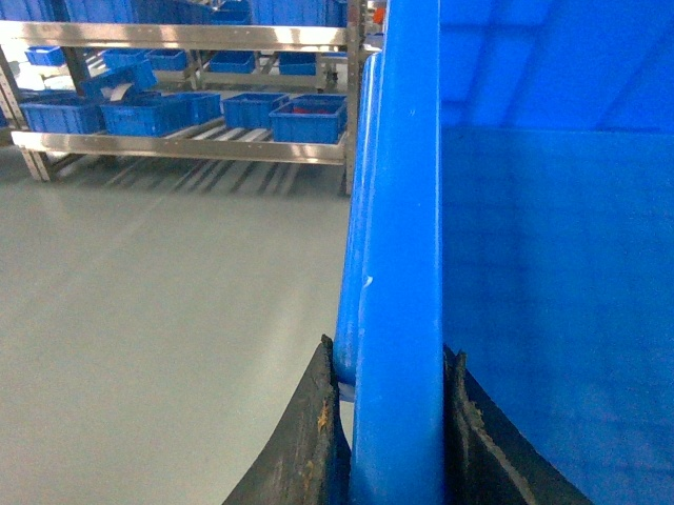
Input: What depth would a depth sensor at the camera report for the point at (638,152)? Tell me briefly.
Output: It's 27.6 cm away.
Input: distance the point at (466,118) and the point at (617,104)
Tell me briefly.
Output: Best guess: 9.1 cm.
Input: closer to camera: the point at (469,433) or the point at (617,104)? Tell me briefly.
Output: That would be the point at (469,433).
Input: Does the point at (580,56) appear deeper in the image than the point at (404,256)? Reply YES or NO.
Output: YES
Input: Estimate depth: the point at (466,118). Tell me briefly.
Output: The depth is 28.1 cm.
Input: Find the depth of the point at (642,336). Tell me briefly.
Output: Approximately 23.8 cm.
